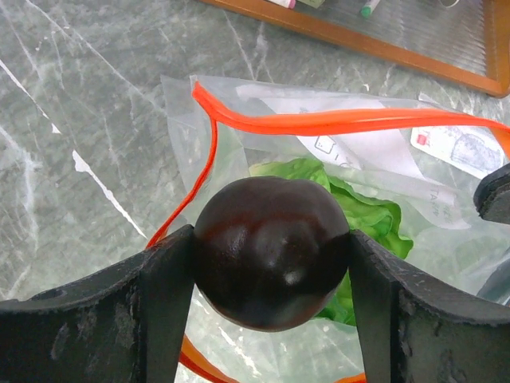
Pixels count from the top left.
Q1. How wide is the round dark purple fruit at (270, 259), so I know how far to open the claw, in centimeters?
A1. Around 5.7 centimeters

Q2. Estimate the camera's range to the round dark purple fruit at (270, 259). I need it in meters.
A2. Around 0.114 meters

